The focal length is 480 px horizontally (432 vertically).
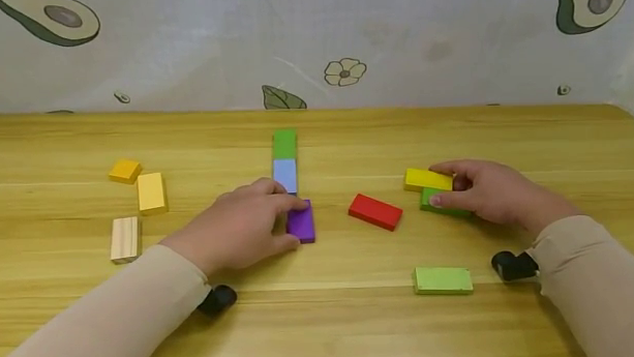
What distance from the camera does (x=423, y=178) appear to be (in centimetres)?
61.4

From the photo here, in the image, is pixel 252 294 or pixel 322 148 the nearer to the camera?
pixel 252 294

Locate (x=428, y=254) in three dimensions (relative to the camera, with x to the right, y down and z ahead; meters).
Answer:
(0.129, 0.098, 0.555)

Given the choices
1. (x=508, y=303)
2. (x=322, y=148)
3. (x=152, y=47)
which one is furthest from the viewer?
(x=322, y=148)

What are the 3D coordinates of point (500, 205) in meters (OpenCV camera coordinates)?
(0.195, 0.032, 0.511)

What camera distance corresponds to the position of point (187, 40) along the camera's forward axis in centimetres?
59.2

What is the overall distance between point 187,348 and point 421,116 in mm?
459

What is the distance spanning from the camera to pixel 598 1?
57.2 centimetres

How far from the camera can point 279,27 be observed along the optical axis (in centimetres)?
58.9

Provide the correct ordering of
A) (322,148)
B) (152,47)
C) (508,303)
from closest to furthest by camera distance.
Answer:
(508,303)
(152,47)
(322,148)

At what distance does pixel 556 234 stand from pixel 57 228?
541mm

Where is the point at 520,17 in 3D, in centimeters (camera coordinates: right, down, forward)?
(24.4, -21.5, 58.5)

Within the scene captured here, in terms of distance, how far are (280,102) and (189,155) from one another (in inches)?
6.15

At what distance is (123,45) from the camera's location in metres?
0.595

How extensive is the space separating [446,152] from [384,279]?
230 millimetres

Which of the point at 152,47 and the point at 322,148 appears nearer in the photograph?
the point at 152,47

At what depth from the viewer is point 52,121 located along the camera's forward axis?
68.4 centimetres

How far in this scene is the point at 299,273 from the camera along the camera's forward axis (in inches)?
21.31

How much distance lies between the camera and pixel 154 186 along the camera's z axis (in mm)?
603

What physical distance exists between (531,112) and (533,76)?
61 mm

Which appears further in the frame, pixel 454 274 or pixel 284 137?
pixel 284 137

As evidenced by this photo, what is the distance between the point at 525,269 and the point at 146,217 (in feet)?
1.460

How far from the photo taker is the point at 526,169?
65.3 cm
